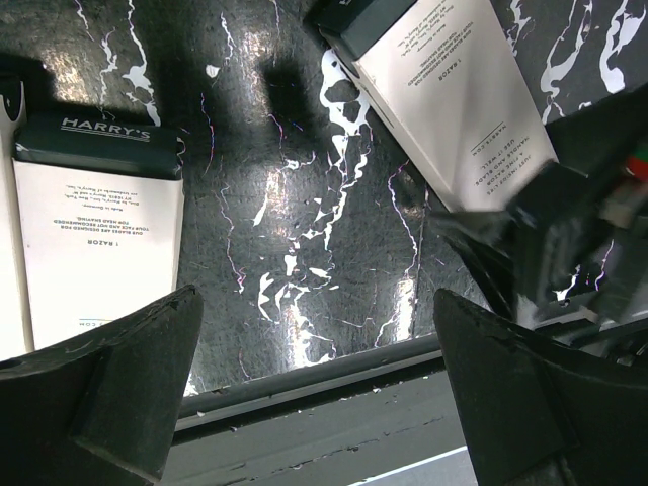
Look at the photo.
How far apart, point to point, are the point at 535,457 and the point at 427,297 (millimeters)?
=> 202 millimeters
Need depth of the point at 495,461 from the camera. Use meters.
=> 0.098 meters
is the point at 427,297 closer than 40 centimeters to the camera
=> yes
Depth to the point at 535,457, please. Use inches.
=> 3.2 inches
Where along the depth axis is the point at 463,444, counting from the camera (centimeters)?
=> 38.9 centimeters
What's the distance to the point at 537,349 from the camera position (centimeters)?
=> 8.8 centimeters
